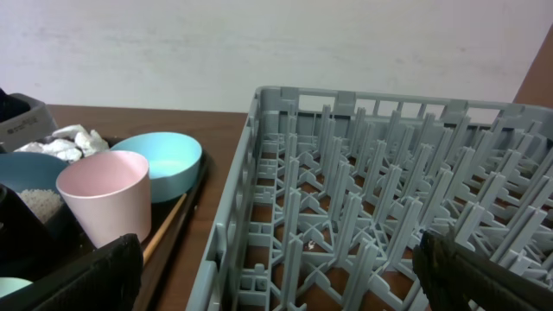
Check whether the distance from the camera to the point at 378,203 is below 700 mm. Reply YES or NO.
YES

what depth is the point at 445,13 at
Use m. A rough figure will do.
0.52 m.

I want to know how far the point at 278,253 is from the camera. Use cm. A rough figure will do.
Close to 28 cm.

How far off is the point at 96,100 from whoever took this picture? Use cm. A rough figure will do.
Maybe 60 cm.

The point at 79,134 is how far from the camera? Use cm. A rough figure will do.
I'd estimate 41 cm.

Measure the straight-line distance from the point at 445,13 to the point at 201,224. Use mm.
Just about 562 mm.

